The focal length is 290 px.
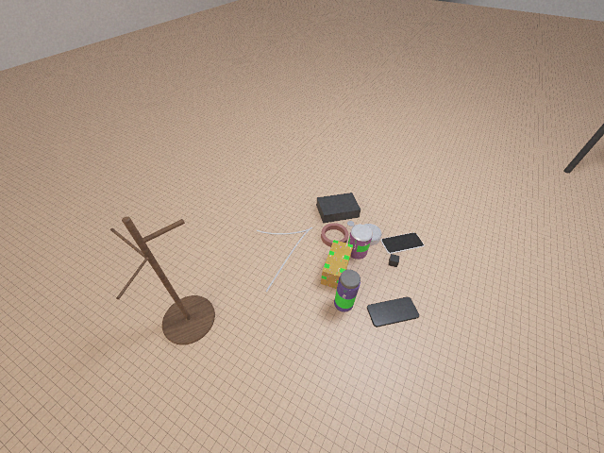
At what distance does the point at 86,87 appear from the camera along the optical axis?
1.912m

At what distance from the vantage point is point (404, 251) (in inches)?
41.28

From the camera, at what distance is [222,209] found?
1.177 meters

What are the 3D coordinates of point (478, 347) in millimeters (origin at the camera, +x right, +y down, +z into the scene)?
(503, 345, 823)

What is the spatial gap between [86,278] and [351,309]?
2.839 feet

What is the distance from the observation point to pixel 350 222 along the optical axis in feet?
3.728

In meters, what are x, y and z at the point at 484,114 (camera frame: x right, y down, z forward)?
(1.109, -0.679, 1.757)

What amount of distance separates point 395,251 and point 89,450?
995 millimetres

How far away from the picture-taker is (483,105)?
184.1 cm

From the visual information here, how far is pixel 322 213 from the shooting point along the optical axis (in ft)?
3.674

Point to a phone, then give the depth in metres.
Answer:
(393, 311), 0.883 metres

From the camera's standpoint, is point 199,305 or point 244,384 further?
point 199,305

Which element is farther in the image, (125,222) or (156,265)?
(156,265)

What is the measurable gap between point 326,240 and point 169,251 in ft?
1.838

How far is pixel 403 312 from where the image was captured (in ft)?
2.891

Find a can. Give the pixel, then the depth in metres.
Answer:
[360, 241], 0.943 metres

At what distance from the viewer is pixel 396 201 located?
122.6 cm

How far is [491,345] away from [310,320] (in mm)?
522

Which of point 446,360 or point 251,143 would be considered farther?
point 251,143
